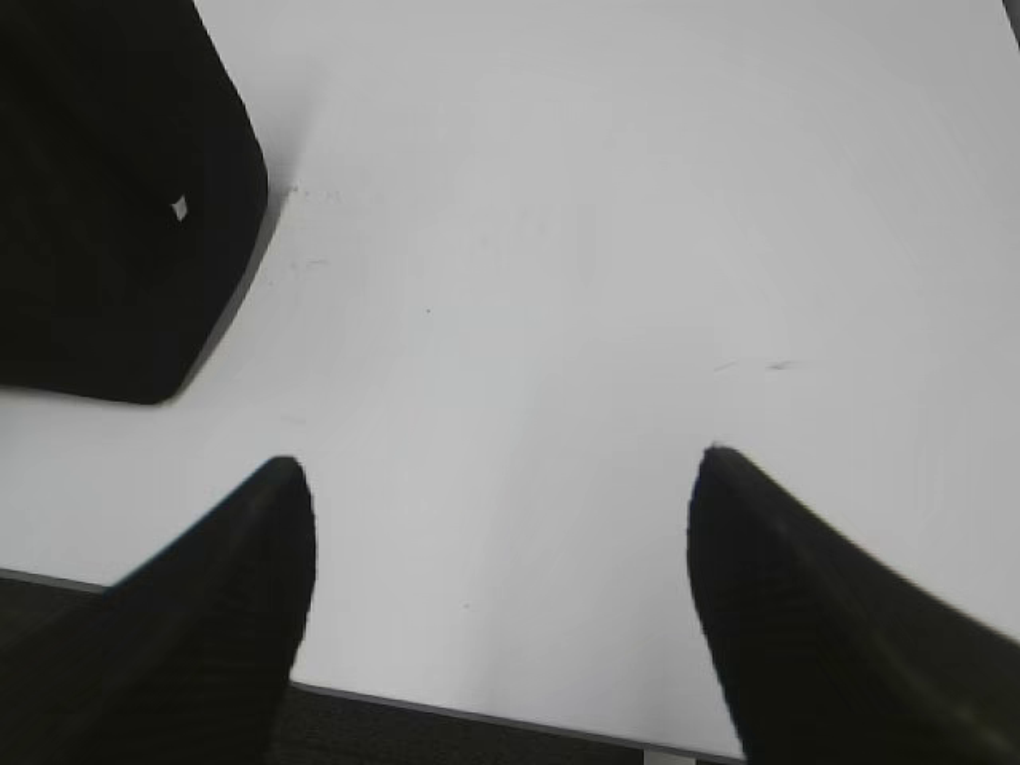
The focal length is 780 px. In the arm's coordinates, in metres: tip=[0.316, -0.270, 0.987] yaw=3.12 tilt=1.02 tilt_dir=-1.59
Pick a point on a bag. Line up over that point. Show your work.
Bag: pixel (113, 207)
Where the gripper would land: (505, 723)
Offset right in the image ≈ -0.149 m
Offset up in the image ≈ 0.175 m
Image right, in the arm's axes = (cos(yaw), sin(yaw)) = (cos(3.12), sin(3.12)) = (-1.000, 0.022)
Image up, in the arm's axes = (-sin(yaw), cos(yaw)) = (-0.022, -1.000)
Move = offset right * image right + offset up * image up = -0.149 * (-1.000, 0.022) + 0.175 * (-0.022, -1.000) = (0.145, -0.178) m
Goal = tip + move = (0.316, -0.270) + (0.145, -0.178) = (0.461, -0.448) m
Length of the move = sqrt(0.145^2 + (-0.178)^2) = 0.230 m
Lined up before the move (within 0.02 m)? 0.230 >= 0.02, so no
